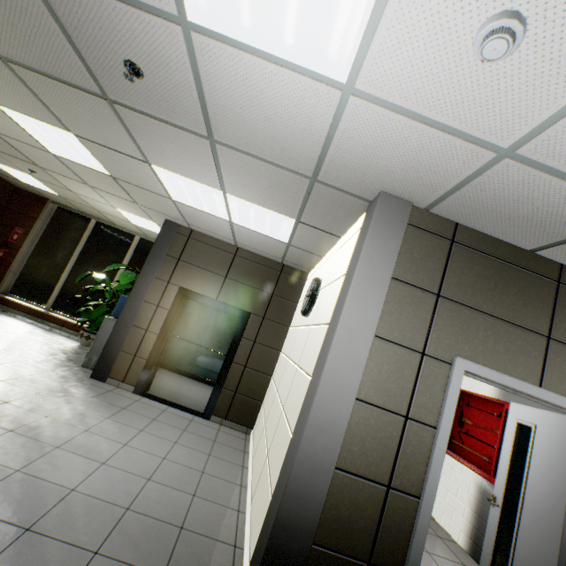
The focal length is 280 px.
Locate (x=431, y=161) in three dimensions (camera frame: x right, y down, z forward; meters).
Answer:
(1.01, -0.83, 1.92)

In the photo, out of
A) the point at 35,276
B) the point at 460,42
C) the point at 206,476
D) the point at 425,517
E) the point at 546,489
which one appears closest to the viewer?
the point at 460,42

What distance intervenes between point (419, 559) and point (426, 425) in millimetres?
853

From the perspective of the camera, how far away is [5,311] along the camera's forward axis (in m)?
7.43

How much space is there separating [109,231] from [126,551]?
329 inches

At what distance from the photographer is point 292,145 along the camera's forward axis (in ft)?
7.45

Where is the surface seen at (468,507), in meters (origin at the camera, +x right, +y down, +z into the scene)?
(2.71, 3.27, 4.13)

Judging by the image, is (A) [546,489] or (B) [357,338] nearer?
(B) [357,338]

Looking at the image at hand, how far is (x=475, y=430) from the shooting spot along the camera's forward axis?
4.47 m

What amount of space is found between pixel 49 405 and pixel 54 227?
6778mm

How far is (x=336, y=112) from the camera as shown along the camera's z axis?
6.02 feet

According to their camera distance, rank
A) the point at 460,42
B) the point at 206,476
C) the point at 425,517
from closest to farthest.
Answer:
the point at 460,42
the point at 425,517
the point at 206,476

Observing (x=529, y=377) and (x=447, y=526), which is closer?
(x=529, y=377)

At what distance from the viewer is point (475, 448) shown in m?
4.36

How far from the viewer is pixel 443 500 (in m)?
4.58

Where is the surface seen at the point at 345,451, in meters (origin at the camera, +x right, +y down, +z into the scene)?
(0.46, 1.23, 2.07)

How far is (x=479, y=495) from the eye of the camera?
4027 mm

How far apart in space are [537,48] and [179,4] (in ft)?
5.68

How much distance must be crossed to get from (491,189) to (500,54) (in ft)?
3.38

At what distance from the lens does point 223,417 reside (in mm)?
5270

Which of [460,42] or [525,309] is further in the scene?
[525,309]

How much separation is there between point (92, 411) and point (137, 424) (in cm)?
62

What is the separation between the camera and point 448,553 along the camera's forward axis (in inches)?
146
